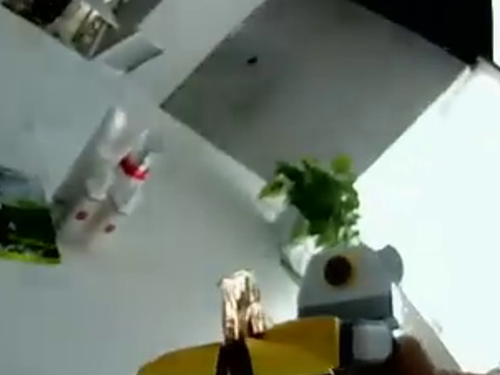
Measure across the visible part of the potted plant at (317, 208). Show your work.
Actual size ≈ 28.8 cm
Endpoints: (280, 222), (357, 194)
Size in pixels = √((357 − 280)² + (222 − 194)²) = 82 px
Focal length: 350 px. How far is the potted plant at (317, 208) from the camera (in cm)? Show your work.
Distance = focal length × actual size ÷ size in pixels = 350 × 28.8 ÷ 82 = 122.9 cm
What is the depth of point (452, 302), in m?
2.024
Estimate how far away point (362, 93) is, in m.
2.902
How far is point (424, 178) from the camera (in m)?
2.445
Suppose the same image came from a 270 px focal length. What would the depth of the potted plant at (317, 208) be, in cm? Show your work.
Distance = focal length × actual size ÷ size in pixels = 270 × 28.8 ÷ 82 = 94.8 cm
